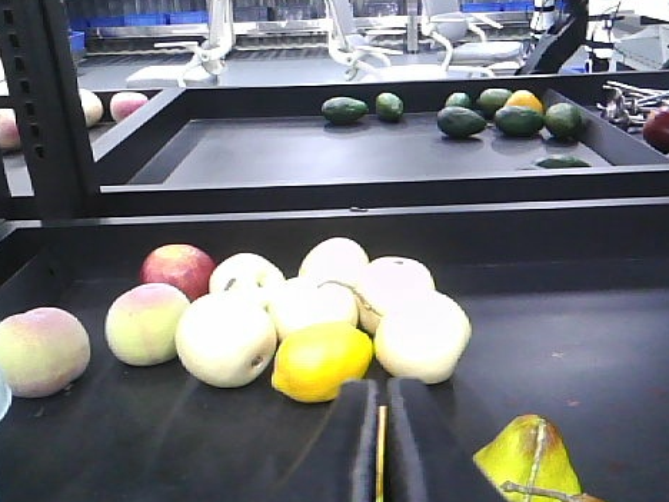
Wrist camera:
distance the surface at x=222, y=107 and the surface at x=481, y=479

160.0 centimetres.

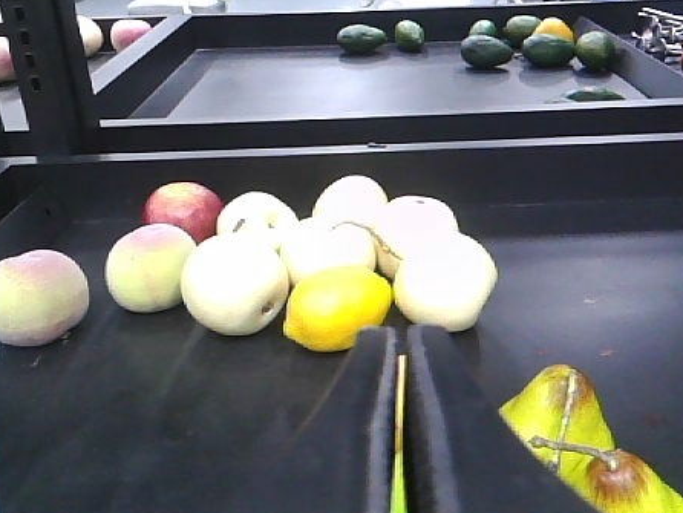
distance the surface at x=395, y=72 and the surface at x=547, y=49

27.7 centimetres.

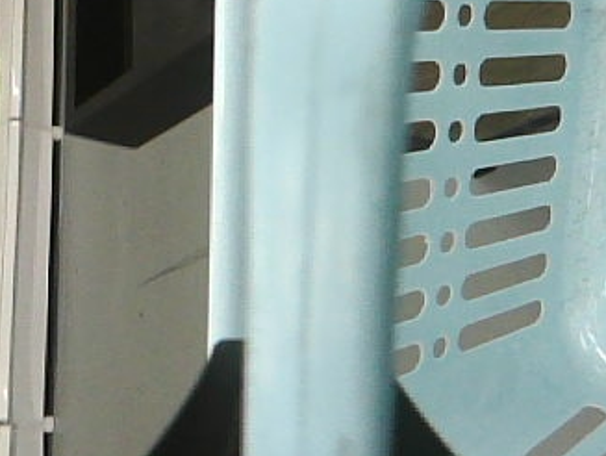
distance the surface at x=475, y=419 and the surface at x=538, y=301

4.7 centimetres.

